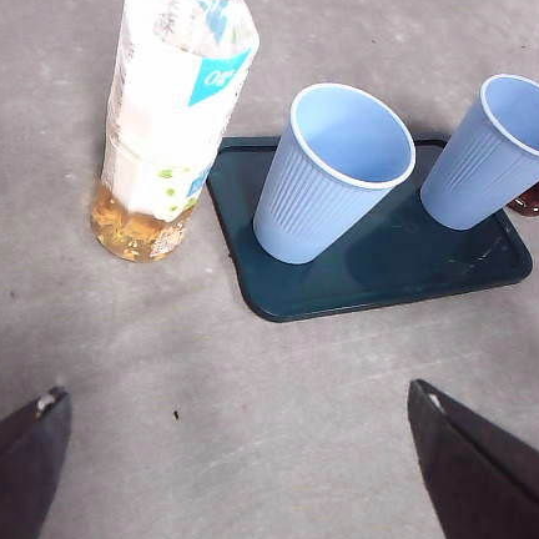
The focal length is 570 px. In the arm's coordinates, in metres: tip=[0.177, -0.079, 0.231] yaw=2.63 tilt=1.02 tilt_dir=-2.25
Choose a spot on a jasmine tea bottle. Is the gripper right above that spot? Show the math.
Jasmine tea bottle: pixel (171, 102)
Spot straight below the gripper: below the image
Gap right in the image: about -0.018 m
Gap up in the image: about 0.163 m
Image right, in the arm's axes = (cos(yaw), sin(yaw)) = (cos(2.63), sin(2.63)) = (-0.872, 0.490)
Image up, in the arm's axes = (-sin(yaw), cos(yaw)) = (-0.490, -0.872)
Move = gap right * image right + gap up * image up = -0.018 * (-0.872, 0.490) + 0.163 * (-0.490, -0.872) = (-0.064, -0.151) m
New position = tip + move = (0.177, -0.079) + (-0.064, -0.151) = (0.113, -0.230) m
Length of the move = sqrt((-0.064)^2 + (-0.151)^2) = 0.164 m
Lined up (within 0.02 m)? 0.164 >= 0.02, so no
